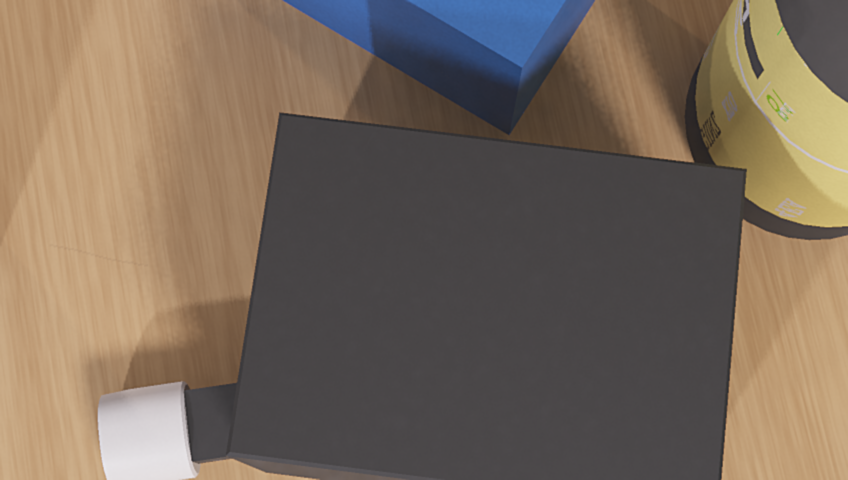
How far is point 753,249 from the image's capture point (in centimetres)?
33.6

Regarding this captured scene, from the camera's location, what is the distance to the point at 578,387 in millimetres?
263

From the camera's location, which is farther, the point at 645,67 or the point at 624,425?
the point at 645,67

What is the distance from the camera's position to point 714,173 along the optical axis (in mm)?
271

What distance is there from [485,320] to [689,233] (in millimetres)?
43

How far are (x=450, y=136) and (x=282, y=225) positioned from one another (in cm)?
3.7

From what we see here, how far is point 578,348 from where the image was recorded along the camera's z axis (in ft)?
0.867

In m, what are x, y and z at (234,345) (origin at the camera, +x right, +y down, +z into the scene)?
(-0.045, 0.025, 0.332)

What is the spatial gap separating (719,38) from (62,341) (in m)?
0.168

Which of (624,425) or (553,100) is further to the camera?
(553,100)

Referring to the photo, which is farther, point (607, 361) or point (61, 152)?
point (61, 152)

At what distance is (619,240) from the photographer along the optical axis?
0.269 metres

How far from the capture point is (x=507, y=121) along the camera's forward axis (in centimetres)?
33.3

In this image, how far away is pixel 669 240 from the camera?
0.268 m

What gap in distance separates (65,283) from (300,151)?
0.092 meters

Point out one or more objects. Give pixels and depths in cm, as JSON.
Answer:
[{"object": "plug", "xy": [164, 430], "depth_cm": 30.9}]

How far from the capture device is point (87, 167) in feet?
1.119

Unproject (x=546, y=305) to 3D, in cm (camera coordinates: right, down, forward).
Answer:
(2.3, 1.3, 26.6)
